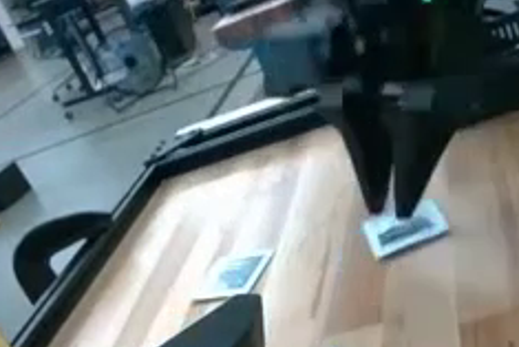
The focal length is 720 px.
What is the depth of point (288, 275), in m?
0.515
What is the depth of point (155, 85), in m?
4.817
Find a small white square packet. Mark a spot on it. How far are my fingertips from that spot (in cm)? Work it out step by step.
Where the fingertips would meet: pixel (414, 338), depth ≈ 11.0 cm
Small white square packet: pixel (403, 230), depth ≈ 50.8 cm
Forward = object depth − fingertip depth = 50.8 − 11.0 = 39.8 cm
Right of the fingertips ≈ 2.9 cm
Down from the fingertips ≈ -0.7 cm
Total distance = √(forward² + right² + down²) = √(39.8² + 2.9² + (-0.7)²) = 39.9 cm
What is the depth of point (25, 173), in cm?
403.6
